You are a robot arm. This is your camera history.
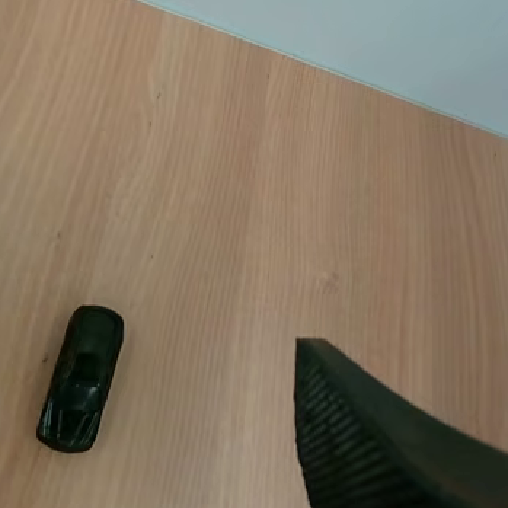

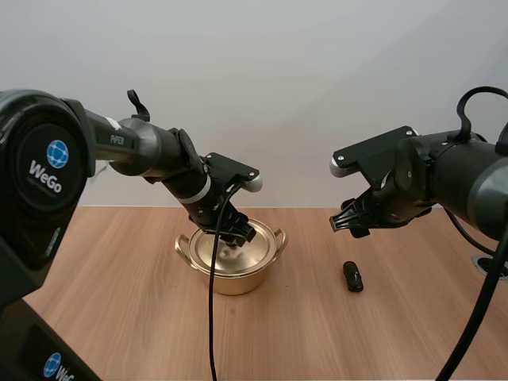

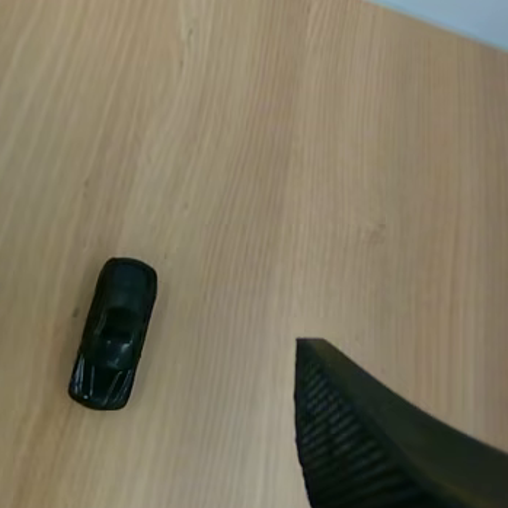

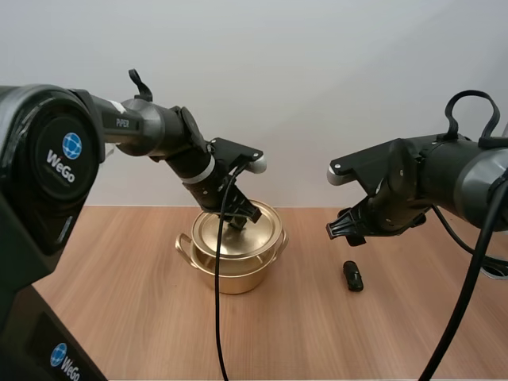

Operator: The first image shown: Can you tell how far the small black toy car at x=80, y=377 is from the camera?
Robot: around 26.1 cm
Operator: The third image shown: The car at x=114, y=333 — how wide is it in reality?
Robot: around 2.7 cm
